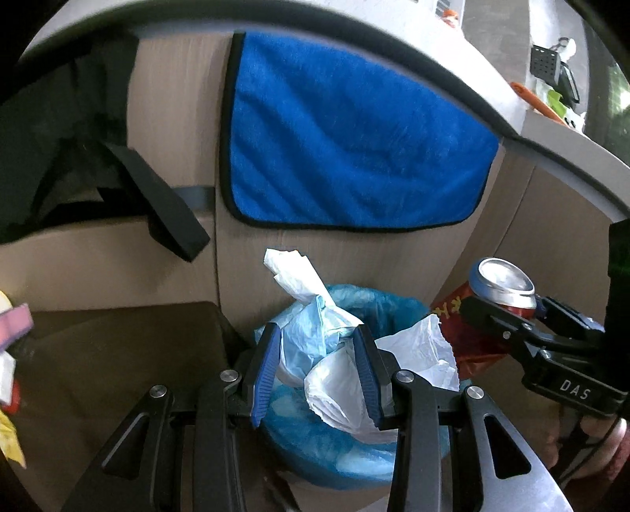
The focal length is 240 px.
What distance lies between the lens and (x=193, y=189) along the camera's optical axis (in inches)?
6.81

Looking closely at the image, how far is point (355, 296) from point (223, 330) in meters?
0.157

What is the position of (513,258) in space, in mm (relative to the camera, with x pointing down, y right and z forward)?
(-13, 324, 301)

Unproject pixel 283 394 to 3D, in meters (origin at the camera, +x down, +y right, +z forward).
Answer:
(0.103, -0.026, 0.174)

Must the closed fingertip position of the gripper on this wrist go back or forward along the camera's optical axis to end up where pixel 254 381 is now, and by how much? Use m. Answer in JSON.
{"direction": "back", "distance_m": 0.058}

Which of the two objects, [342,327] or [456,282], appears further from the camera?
[456,282]

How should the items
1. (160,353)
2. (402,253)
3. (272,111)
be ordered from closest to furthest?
(272,111) → (160,353) → (402,253)

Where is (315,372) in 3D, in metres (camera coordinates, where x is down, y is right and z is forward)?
(0.046, 0.000, 0.098)

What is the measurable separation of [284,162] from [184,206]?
0.084m

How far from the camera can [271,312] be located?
29.4 cm

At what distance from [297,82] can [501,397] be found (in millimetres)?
545

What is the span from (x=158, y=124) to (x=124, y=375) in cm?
21.1

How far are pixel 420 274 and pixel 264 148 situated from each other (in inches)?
12.57

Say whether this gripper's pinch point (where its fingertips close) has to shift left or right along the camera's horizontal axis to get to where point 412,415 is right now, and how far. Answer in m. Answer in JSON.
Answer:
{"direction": "right", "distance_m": 0.027}

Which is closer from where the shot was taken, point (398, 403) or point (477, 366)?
point (398, 403)

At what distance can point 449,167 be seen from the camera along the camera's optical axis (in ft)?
0.791

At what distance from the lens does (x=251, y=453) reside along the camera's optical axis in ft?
0.480

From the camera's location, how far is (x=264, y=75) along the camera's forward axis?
129mm

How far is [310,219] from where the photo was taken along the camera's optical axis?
221 millimetres

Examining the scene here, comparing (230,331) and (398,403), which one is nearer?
(398,403)

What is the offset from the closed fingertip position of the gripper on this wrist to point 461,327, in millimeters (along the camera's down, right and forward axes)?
(7, 99, 10)

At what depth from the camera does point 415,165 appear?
0.222 meters

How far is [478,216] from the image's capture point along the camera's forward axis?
0.352 m

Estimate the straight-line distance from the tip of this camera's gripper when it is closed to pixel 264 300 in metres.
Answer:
0.158

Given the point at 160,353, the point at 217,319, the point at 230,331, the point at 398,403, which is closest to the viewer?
the point at 398,403

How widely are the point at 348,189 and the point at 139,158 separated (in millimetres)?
177

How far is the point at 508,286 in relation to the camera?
0.131 m
